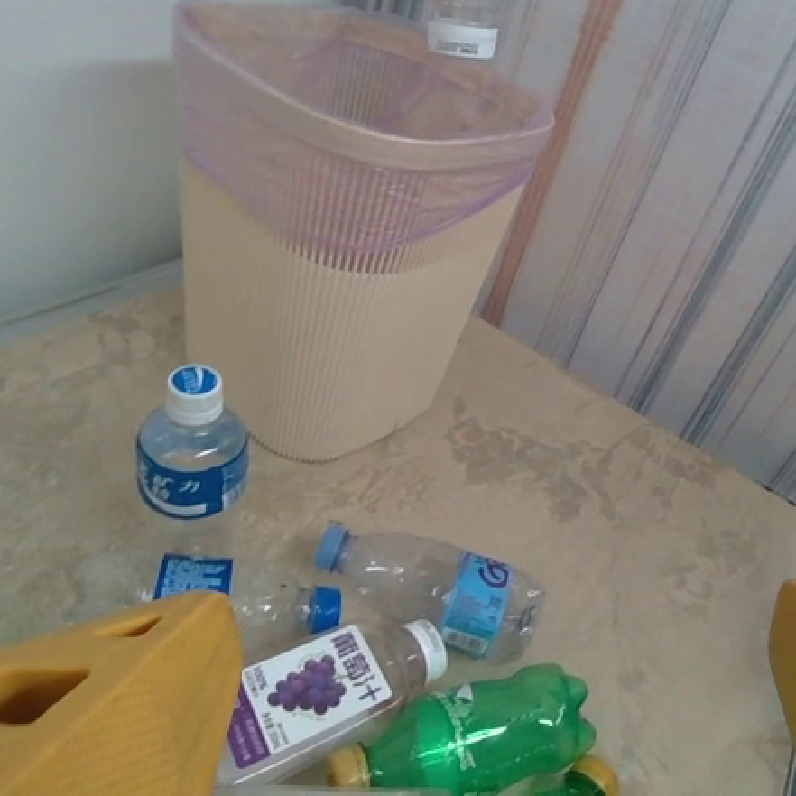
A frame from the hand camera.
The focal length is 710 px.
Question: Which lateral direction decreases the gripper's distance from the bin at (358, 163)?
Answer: left

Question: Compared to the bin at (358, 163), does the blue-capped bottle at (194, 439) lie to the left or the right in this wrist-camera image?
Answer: left

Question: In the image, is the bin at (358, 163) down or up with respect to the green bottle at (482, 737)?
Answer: up

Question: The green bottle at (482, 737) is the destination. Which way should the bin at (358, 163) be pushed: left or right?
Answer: right

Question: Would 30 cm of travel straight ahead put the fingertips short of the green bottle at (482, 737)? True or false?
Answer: false

